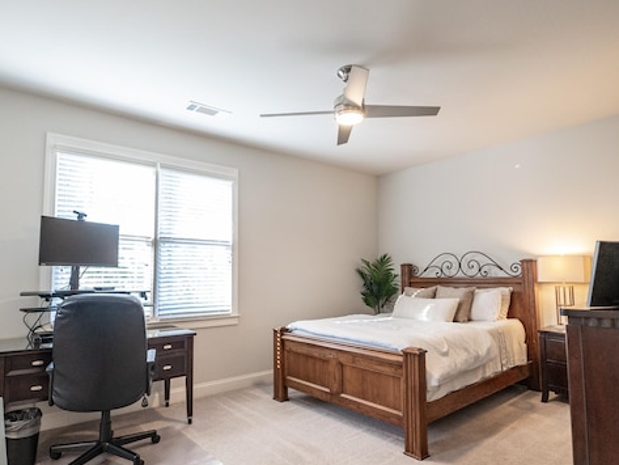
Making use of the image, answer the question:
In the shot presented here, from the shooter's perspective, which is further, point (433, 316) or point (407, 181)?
point (407, 181)

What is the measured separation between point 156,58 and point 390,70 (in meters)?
1.73

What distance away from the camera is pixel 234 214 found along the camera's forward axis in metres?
4.53

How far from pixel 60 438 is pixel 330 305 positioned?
334cm

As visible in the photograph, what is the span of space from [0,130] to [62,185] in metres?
0.59

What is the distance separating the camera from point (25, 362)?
2.64 meters

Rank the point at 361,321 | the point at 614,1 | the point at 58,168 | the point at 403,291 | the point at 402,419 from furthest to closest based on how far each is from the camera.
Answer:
the point at 403,291 → the point at 361,321 → the point at 58,168 → the point at 402,419 → the point at 614,1

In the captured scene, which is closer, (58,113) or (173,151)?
(58,113)

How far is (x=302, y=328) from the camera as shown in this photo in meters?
3.85

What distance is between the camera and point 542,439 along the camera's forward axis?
2.91 metres

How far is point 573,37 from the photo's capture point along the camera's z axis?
103 inches

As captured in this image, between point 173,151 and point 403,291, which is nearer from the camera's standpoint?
point 173,151

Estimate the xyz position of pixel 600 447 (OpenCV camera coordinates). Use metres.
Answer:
(0.95, 0.70, 1.24)

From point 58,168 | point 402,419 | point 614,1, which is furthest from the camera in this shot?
point 58,168

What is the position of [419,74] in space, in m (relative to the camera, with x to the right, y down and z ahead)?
(0.86, -1.23, 3.09)

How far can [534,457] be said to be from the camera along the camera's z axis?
8.58ft

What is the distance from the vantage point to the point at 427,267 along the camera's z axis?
214 inches

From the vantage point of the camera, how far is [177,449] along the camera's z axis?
2808 millimetres

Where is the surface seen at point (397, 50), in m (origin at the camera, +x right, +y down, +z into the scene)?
(0.61, -1.26, 2.77)

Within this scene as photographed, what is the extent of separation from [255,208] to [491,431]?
3289 millimetres

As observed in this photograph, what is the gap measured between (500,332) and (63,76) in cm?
446

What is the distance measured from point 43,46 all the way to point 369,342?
319cm

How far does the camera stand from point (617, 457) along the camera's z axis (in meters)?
1.20
